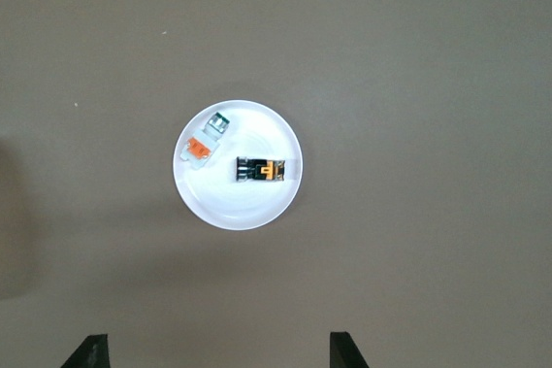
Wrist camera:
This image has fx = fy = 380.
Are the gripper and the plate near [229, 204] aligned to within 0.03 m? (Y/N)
Y
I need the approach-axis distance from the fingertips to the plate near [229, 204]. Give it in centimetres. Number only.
40
